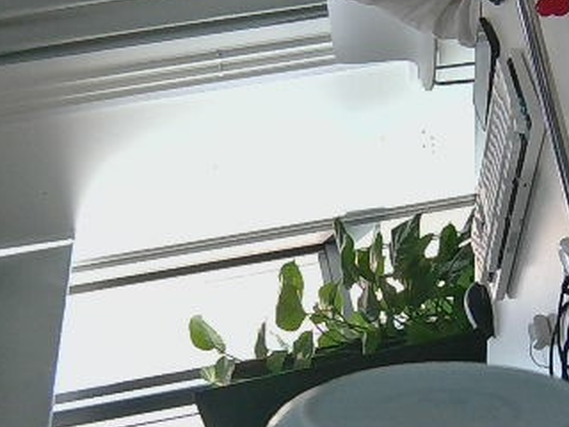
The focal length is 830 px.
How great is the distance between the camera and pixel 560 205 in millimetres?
956

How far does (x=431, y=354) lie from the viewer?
0.867 metres

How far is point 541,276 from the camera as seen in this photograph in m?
1.081

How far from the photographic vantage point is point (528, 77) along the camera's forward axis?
1000mm

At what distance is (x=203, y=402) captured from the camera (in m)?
0.859

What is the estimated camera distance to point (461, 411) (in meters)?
0.122

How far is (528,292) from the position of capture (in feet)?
3.789

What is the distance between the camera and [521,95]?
100.6 cm

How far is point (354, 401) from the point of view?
0.417ft

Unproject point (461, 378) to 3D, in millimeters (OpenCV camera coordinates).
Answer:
(29, 27, 133)

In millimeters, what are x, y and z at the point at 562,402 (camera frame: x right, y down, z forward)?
(42, 29, 122)

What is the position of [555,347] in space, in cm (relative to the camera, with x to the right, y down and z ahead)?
(35.2, 17.4, 104.0)
